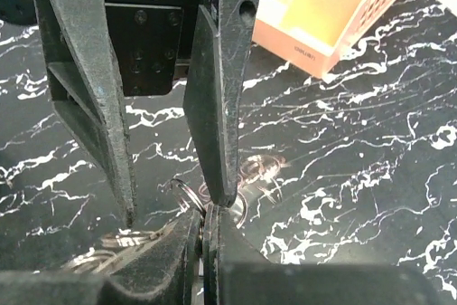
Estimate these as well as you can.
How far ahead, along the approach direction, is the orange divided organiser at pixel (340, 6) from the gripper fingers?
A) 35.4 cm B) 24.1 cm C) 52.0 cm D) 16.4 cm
A)
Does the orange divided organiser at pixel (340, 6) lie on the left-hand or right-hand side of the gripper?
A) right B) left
A)
